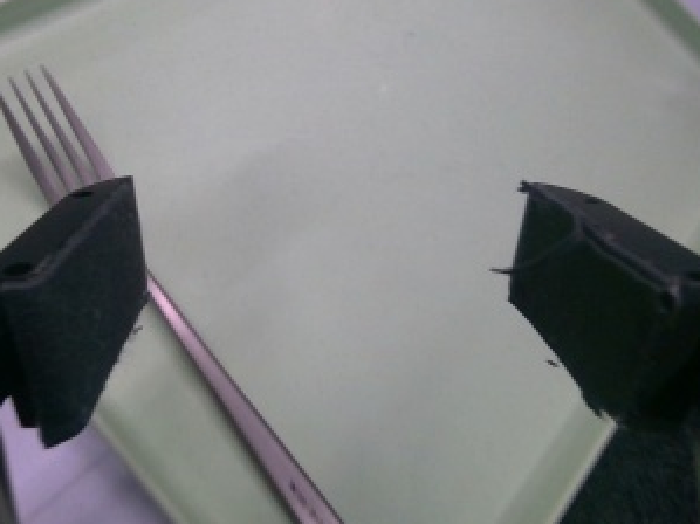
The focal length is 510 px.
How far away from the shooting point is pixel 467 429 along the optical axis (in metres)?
0.193

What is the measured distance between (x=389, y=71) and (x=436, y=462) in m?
0.167

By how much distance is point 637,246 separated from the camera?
84mm

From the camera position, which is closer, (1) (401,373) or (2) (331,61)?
(1) (401,373)

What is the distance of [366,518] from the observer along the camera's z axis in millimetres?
169

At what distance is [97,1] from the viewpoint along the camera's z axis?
0.190 metres

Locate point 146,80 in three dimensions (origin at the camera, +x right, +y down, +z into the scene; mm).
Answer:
(-79, -70, 189)

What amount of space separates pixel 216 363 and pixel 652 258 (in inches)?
5.01

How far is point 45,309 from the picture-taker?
0.221 ft

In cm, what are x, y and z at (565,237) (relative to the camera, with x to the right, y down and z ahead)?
(3.7, -0.4, 9.3)

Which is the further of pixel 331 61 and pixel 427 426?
pixel 331 61

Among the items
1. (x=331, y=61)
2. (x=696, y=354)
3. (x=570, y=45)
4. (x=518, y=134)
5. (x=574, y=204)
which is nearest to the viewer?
(x=696, y=354)

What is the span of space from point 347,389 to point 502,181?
12.2cm

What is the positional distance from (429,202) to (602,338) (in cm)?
14.0

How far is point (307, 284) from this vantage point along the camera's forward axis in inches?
7.38

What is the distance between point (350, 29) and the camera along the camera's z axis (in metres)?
0.235

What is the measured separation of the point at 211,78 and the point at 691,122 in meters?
0.268

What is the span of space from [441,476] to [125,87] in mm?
184

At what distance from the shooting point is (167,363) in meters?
0.160

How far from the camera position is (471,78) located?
25.3 cm

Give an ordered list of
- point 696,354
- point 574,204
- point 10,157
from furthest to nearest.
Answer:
1. point 10,157
2. point 574,204
3. point 696,354

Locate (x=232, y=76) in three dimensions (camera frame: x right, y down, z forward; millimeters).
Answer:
(-48, -76, 204)
